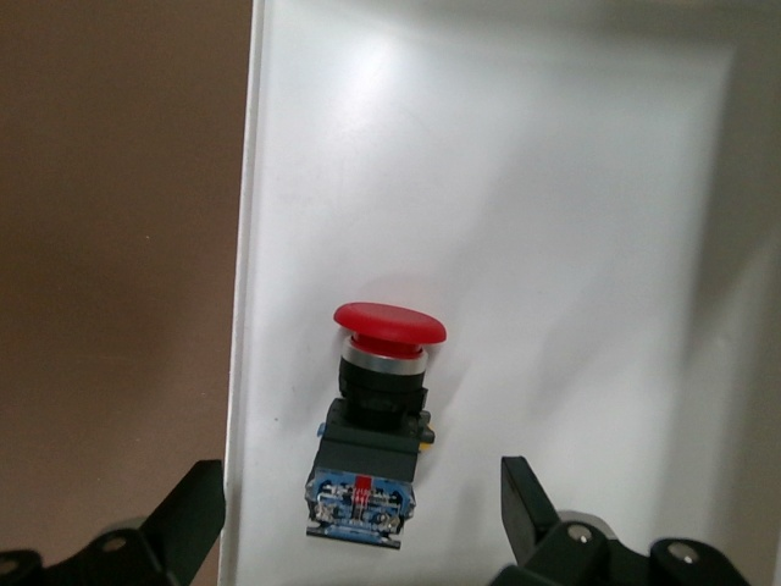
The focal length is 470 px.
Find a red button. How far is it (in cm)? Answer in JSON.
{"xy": [388, 330], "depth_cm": 14.7}
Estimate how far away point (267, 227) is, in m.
0.177
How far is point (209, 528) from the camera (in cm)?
13.8
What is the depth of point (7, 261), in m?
0.326
